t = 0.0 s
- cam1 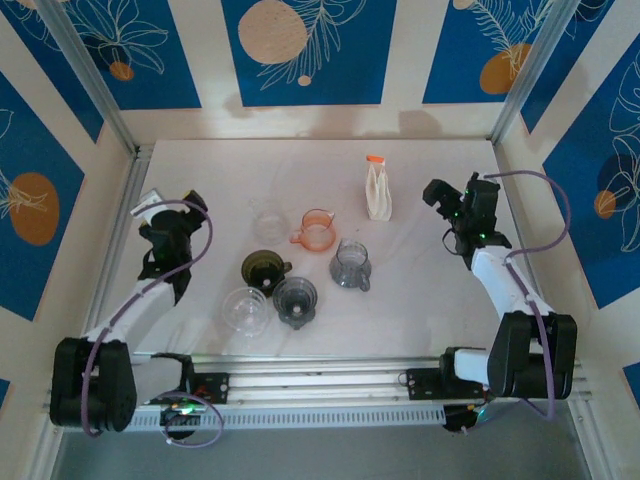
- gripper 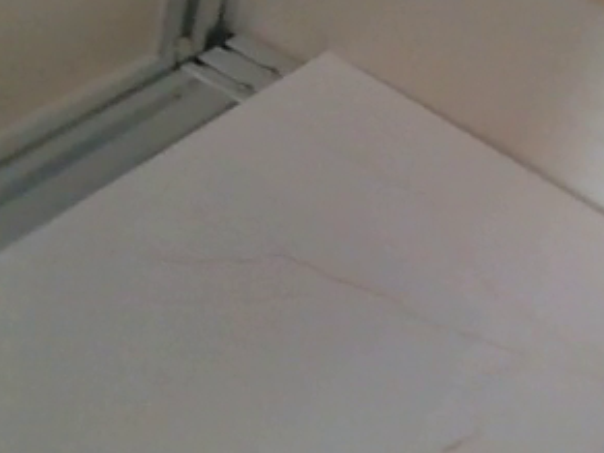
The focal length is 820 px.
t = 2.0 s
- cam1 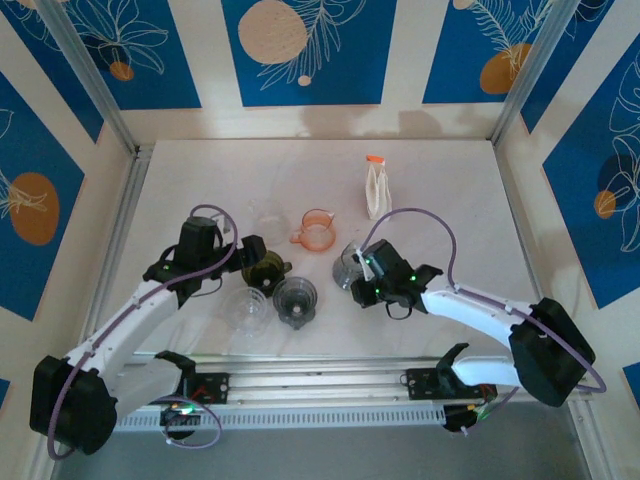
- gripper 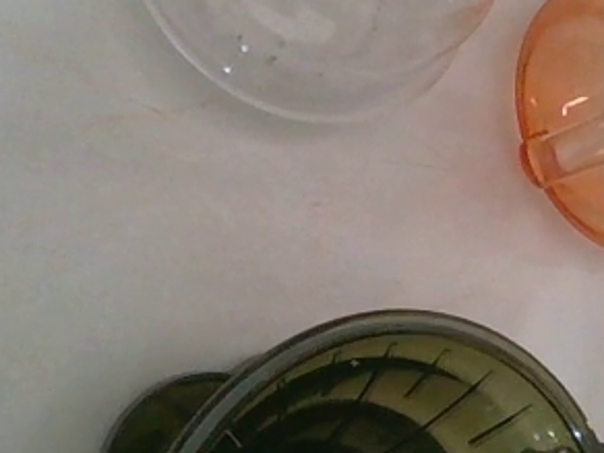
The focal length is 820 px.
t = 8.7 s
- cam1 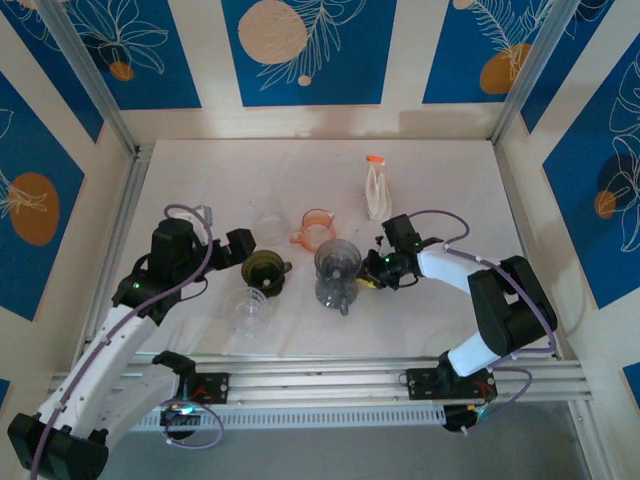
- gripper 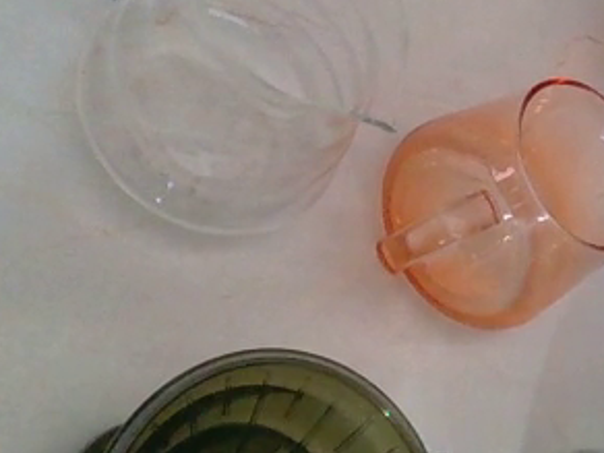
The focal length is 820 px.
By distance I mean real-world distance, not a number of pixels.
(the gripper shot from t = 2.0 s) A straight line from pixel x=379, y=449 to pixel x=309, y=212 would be 3 inches long.
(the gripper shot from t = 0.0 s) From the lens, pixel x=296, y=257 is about 16 inches away.
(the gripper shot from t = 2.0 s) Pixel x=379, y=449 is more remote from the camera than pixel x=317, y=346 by 2 inches.
